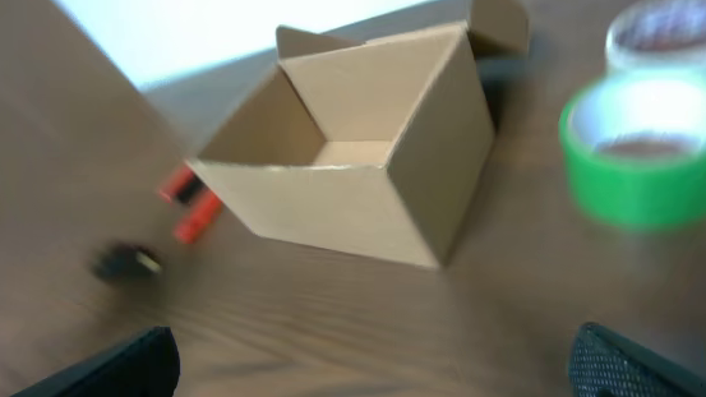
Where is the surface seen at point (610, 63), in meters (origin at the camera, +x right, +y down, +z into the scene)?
(0.203, -0.107, 0.317)

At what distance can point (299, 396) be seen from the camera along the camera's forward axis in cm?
26.0

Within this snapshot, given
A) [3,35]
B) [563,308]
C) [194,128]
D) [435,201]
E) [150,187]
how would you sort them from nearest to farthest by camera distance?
[563,308] → [435,201] → [150,187] → [194,128] → [3,35]

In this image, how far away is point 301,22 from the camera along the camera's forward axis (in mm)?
704

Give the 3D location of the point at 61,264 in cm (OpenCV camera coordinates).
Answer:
(-37.5, 8.6, 54.4)

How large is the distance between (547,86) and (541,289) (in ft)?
0.664

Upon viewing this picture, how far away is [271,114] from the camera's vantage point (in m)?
0.388

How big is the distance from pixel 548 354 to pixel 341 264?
15.9 centimetres

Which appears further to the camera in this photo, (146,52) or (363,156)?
(146,52)

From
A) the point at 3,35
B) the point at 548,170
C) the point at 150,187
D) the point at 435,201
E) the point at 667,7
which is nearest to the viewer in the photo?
the point at 435,201

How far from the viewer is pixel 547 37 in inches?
15.90

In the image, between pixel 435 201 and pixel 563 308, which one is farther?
pixel 435 201

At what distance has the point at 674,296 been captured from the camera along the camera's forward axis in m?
0.200

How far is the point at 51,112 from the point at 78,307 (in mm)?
655

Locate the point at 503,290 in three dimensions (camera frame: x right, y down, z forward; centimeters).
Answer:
(9.1, 5.5, 24.5)

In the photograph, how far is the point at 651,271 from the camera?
0.700ft

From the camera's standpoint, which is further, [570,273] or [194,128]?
[194,128]

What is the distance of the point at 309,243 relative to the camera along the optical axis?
33.6 cm

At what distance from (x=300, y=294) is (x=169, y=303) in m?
0.148

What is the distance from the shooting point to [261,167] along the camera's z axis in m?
0.268

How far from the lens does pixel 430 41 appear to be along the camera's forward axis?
296mm

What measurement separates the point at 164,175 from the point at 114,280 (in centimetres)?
18.2

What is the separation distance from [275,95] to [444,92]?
0.186 meters
